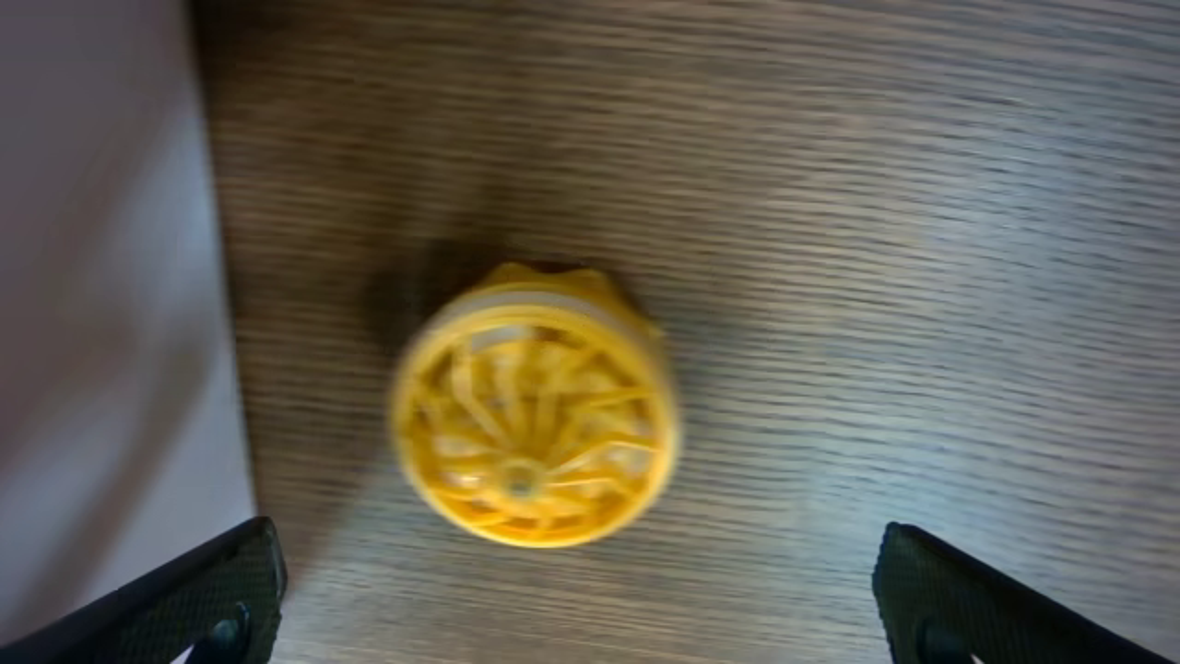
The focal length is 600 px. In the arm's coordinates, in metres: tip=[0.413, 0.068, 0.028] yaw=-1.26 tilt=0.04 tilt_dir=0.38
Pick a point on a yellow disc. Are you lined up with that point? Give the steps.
Yellow disc: at (535, 412)
Spot straight below the gripper: (584, 490)
Offset right in the picture ≈ -0.009 m
Offset up in the picture ≈ 0.015 m
Picture right, in the arm's axes = (cos(yaw), sin(yaw)) = (cos(-1.26), sin(-1.26)) = (0.306, -0.952)
Picture up, in the arm's axes = (-sin(yaw), cos(yaw)) = (0.952, 0.306)
Move = offset right * picture right + offset up * picture up = -0.009 * (0.306, -0.952) + 0.015 * (0.952, 0.306) = (0.012, 0.013) m
Goal = tip + move = (0.413, 0.068) + (0.012, 0.013) = (0.425, 0.081) m
Distance to move = sqrt(0.012^2 + 0.013^2) = 0.018 m
Lined up (within 0.02 m)? 0.018 < 0.02, so yes
